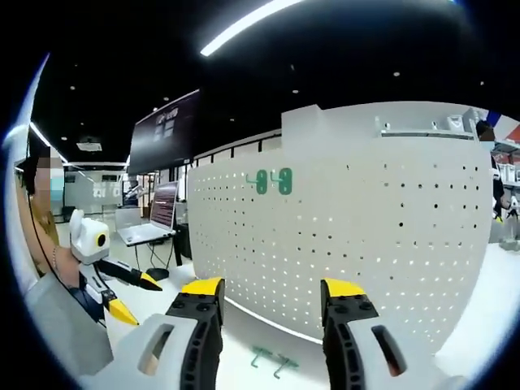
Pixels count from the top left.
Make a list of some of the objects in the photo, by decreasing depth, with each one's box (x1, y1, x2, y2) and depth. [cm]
1. laptop: [117, 181, 178, 246]; 77.1 cm
2. large black monitor: [128, 90, 200, 175]; 67.2 cm
3. white pegboard: [188, 138, 492, 352]; 17.0 cm

